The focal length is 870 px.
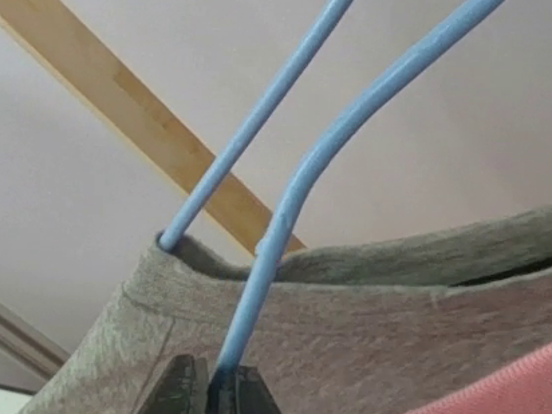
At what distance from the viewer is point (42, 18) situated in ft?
1.204

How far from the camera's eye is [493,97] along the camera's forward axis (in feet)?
1.640

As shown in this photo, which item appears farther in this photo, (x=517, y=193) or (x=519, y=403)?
(x=517, y=193)

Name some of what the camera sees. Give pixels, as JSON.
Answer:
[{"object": "blue hanger", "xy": [390, 81]}]

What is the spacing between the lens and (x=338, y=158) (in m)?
0.577

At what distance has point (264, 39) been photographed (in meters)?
0.517

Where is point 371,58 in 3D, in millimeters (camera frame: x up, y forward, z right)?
(83, 505, 53)

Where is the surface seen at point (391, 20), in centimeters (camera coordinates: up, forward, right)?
(9.9, 48.2, 6.1)

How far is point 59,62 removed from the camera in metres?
0.373

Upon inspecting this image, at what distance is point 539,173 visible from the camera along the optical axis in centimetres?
53.4

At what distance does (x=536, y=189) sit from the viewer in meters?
0.546

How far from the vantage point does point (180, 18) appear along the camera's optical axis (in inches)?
20.59

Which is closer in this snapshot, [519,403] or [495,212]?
[519,403]

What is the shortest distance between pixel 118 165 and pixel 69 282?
212 mm

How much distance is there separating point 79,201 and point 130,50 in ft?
0.634

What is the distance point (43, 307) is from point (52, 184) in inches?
8.88

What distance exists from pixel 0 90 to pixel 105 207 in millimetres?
129
